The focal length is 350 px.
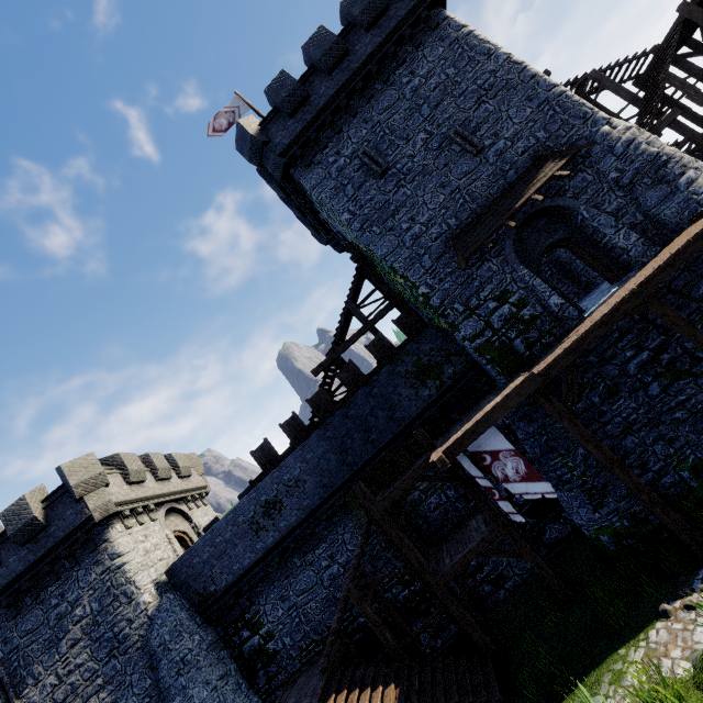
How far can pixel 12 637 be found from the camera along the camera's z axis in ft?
50.4

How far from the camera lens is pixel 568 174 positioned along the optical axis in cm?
1268

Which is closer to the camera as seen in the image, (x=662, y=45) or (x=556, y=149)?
(x=556, y=149)

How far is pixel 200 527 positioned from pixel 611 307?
24185mm

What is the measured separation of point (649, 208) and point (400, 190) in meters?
9.18

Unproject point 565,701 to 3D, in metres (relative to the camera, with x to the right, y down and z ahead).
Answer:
(5.25, 8.59, 8.63)

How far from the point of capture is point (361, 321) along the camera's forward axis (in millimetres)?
18719

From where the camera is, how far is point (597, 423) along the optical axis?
11.8m

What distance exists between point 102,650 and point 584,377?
22384 mm

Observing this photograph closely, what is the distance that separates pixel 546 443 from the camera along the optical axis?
11.9 metres

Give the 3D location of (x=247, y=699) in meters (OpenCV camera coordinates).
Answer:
(-4.29, 14.38, 14.54)

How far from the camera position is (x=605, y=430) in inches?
458

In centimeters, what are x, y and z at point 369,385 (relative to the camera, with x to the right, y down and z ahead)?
(85, 158, 1655)

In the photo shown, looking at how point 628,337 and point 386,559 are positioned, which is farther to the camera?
point 386,559

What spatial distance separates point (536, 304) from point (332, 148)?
11436 mm

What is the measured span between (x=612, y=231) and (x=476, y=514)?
1201cm

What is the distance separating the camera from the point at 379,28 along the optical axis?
1583 cm

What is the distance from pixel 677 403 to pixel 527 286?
5973mm

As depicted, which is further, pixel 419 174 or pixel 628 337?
pixel 419 174

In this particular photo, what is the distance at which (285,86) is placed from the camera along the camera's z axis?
16.2 metres

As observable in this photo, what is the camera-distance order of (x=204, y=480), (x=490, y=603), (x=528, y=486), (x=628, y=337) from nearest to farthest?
1. (x=528, y=486)
2. (x=628, y=337)
3. (x=490, y=603)
4. (x=204, y=480)

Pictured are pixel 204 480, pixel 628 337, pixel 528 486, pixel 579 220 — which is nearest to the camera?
pixel 528 486

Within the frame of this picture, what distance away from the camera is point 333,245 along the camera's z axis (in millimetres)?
25719
